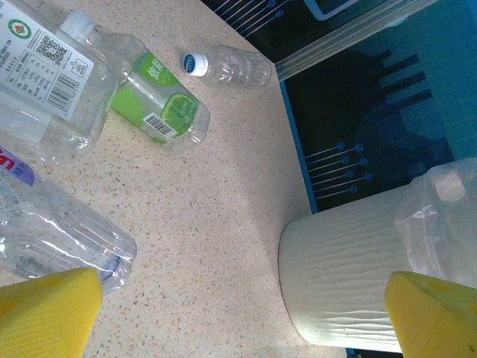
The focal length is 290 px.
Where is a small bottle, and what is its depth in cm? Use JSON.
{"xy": [227, 65], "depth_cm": 42.7}
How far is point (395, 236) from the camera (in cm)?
37.1
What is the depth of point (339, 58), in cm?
72.6
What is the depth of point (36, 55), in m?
0.194
